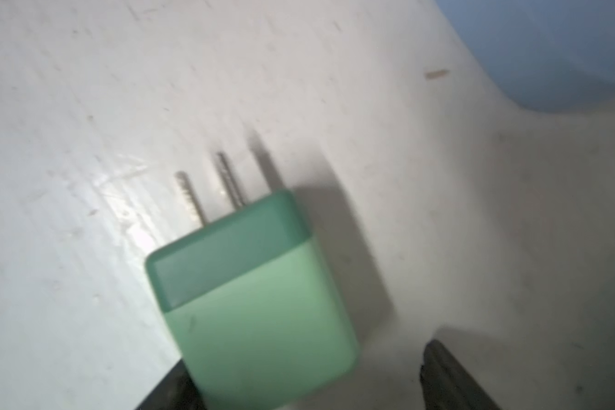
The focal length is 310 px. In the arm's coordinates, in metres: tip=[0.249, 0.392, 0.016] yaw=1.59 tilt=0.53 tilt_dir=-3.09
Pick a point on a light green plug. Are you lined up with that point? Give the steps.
Light green plug: pixel (251, 319)
Spot straight below the gripper: (315, 356)
Offset right in the image ≈ -0.015 m
Offset up in the image ≈ 0.017 m
Image right, in the arm's axes = (cos(yaw), sin(yaw)) = (cos(1.59), sin(1.59)) = (-0.019, 1.000)
Image up, in the arm's axes = (-sin(yaw), cos(yaw)) = (-1.000, -0.019)
Move = offset right · image right + offset up · image up = -0.015 · (-0.019, 1.000) + 0.017 · (-1.000, -0.019) = (-0.017, -0.015) m
Target = tip + move = (0.249, 0.392) + (-0.017, -0.015) = (0.232, 0.377) m
Length of the move = √((-0.017)² + (-0.015)²) = 0.023 m
Lined up (within 0.02 m)? 0.023 ≥ 0.02, so no
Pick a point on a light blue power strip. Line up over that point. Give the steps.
Light blue power strip: pixel (594, 4)
Spot straight below the gripper: (315, 356)
Offset right in the image ≈ 0.068 m
Offset up in the image ≈ 0.088 m
Image right, in the arm's axes = (cos(yaw), sin(yaw)) = (cos(1.59), sin(1.59)) = (-0.019, 1.000)
Image up, in the arm's axes = (-sin(yaw), cos(yaw)) = (-1.000, -0.019)
Move = offset right · image right + offset up · image up = 0.068 · (-0.019, 1.000) + 0.088 · (-1.000, -0.019) = (-0.089, 0.066) m
Target = tip + move = (0.249, 0.392) + (-0.089, 0.066) = (0.160, 0.458) m
Length of the move = √((-0.089)² + 0.066²) = 0.111 m
Lined up before moving (within 0.02 m)? 0.111 ≥ 0.02, so no
